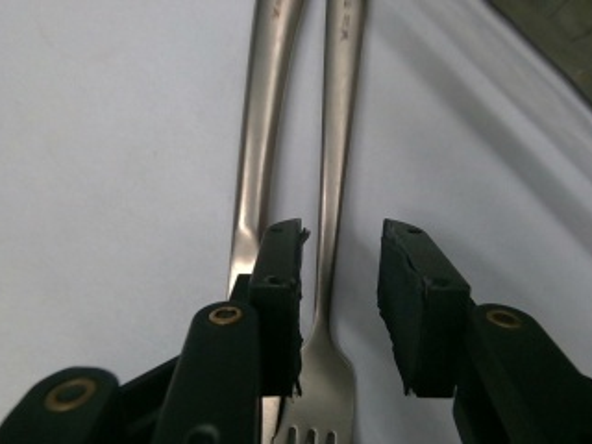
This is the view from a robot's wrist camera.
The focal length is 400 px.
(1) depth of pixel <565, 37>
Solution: It's roughly 111 mm from the lens.
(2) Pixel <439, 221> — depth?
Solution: Pixel <439, 221> sits about 120 mm away.
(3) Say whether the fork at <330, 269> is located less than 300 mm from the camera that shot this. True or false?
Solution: true
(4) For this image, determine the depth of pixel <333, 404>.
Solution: Depth: 118 mm.
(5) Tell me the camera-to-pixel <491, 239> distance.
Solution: Estimated at 119 mm.
